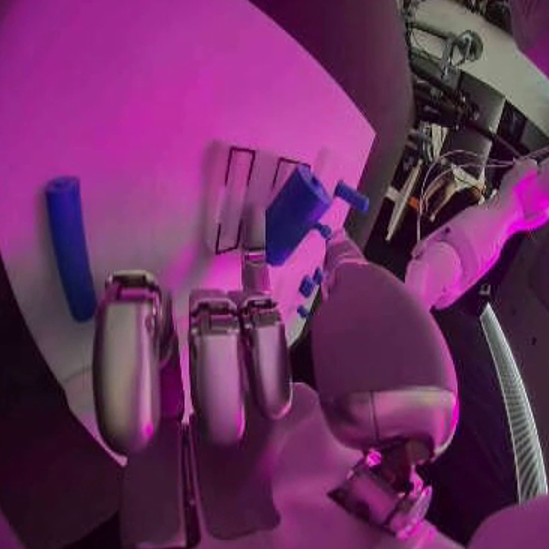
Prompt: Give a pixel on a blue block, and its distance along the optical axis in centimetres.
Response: (294, 212), 13.2 cm

